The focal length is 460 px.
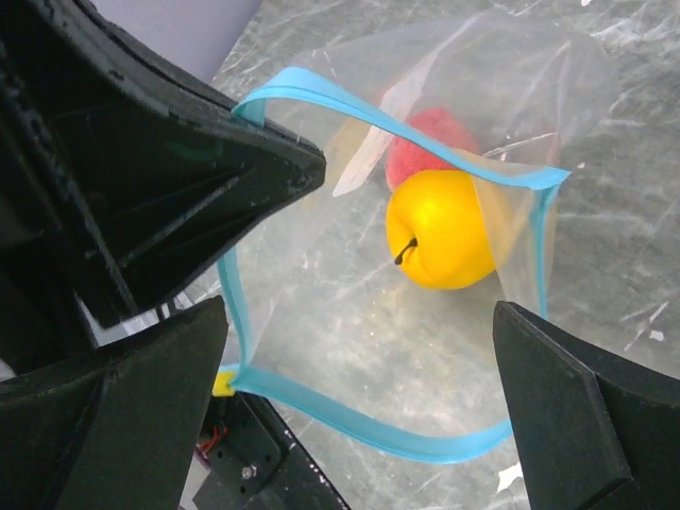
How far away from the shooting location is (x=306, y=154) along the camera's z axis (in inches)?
6.04

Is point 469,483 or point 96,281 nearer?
point 96,281

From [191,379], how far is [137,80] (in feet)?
0.244

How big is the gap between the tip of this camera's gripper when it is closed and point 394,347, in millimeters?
236

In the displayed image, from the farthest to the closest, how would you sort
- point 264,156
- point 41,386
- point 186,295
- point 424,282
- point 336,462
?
point 186,295
point 336,462
point 424,282
point 264,156
point 41,386

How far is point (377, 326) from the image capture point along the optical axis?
38.7 cm

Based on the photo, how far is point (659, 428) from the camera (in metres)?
0.059

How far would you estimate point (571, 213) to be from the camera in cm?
32.0

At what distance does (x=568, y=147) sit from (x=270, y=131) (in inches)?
10.59

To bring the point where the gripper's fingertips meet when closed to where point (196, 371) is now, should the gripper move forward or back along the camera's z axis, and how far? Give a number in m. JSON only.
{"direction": "back", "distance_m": 0.021}

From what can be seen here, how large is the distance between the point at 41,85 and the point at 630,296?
32.7cm

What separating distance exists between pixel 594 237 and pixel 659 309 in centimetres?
6.2

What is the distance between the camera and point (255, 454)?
0.419 meters

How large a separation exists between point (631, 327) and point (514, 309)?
22.0 cm

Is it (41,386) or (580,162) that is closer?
(41,386)

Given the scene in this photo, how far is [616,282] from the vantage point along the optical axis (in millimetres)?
298

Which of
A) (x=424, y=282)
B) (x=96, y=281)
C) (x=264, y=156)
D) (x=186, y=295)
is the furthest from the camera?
(x=186, y=295)

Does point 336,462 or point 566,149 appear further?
point 336,462

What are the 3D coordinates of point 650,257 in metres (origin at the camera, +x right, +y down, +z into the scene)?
(0.207, 0.002, 0.289)

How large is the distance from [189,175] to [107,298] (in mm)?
38

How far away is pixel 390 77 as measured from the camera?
0.415 metres

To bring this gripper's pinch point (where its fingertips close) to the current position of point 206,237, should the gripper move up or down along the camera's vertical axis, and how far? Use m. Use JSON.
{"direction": "up", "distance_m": 0.024}

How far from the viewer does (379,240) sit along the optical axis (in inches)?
15.70

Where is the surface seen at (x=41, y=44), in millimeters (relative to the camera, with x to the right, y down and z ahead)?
(-53, -37, 85)

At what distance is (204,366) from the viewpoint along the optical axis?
0.134 meters

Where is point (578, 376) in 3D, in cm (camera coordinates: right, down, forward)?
(4.5, 2.3, 8.3)

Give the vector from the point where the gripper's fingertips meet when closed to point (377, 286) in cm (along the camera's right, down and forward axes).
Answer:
(2.6, 0.9, 24.4)
